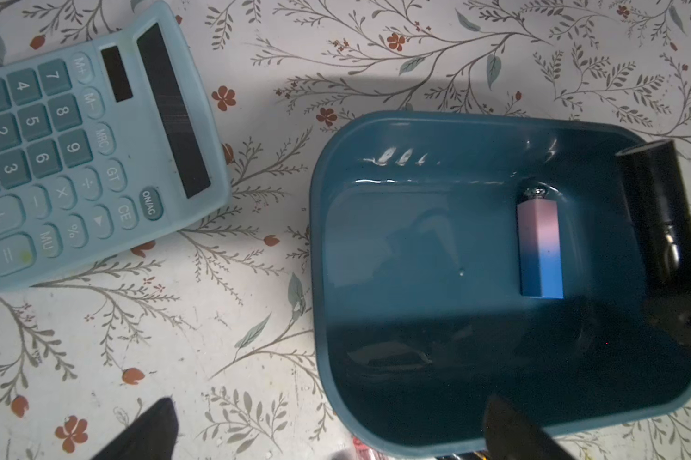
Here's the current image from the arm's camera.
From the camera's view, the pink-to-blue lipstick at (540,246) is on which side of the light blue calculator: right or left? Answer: Right.
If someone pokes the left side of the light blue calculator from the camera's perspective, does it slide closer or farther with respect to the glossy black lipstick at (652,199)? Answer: Closer.
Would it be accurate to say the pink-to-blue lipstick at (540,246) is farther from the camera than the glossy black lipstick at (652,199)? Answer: Yes.
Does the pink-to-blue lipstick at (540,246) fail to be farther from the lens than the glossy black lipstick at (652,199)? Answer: No.
